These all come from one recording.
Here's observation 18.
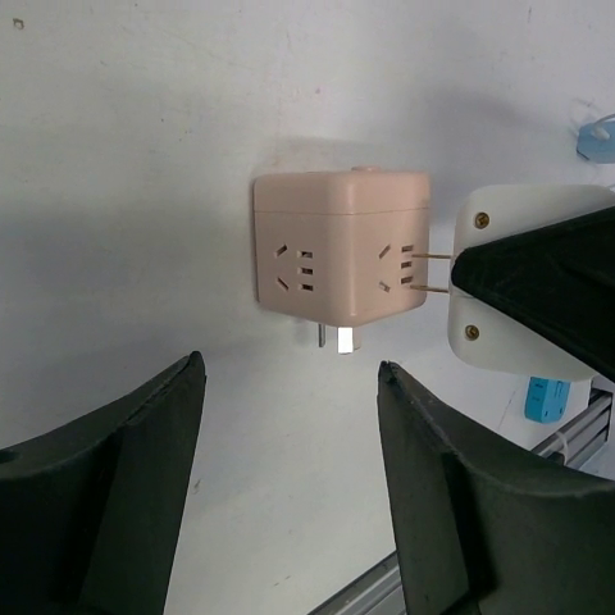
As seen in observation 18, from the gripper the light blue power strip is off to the right.
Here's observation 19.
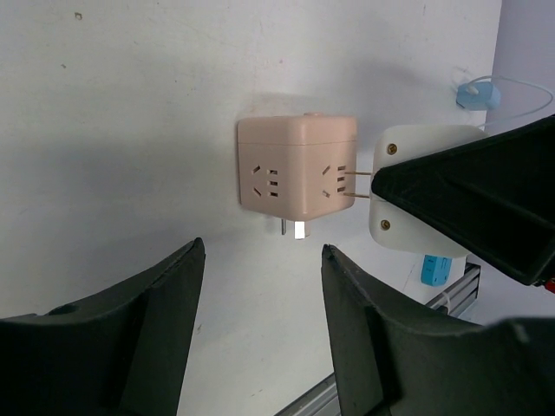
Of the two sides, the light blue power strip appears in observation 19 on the right.
